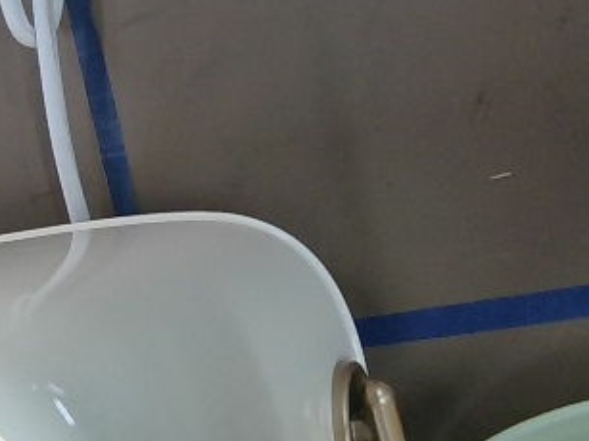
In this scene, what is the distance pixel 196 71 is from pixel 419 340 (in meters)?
0.116

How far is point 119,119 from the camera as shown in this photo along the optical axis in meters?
0.310

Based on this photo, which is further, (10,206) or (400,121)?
(10,206)

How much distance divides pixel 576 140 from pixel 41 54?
173mm

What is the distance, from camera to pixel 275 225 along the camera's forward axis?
300 millimetres

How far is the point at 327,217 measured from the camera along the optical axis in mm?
295

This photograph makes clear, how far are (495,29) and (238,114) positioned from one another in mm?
85

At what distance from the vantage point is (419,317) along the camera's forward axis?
291 millimetres

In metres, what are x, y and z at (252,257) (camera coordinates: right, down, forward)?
(-0.012, 0.011, 0.251)

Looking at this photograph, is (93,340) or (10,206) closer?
(93,340)

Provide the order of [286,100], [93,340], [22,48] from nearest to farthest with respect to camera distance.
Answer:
[93,340], [286,100], [22,48]

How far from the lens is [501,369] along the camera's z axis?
11.25 inches

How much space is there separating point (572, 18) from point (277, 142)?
9.6 cm

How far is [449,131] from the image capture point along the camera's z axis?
0.281 metres

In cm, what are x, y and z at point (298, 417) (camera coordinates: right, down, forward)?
(0.1, 4.7, 21.3)

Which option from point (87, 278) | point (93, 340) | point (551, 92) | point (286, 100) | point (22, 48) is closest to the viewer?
point (93, 340)

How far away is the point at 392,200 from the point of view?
11.36 inches

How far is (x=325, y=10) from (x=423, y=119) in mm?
47

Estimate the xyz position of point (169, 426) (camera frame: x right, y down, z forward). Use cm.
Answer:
(-2.3, 3.9, 16.4)

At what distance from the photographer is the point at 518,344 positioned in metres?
0.283

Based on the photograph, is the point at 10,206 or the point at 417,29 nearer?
the point at 417,29

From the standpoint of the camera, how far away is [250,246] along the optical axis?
0.260 meters

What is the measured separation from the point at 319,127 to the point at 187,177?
5.0 cm
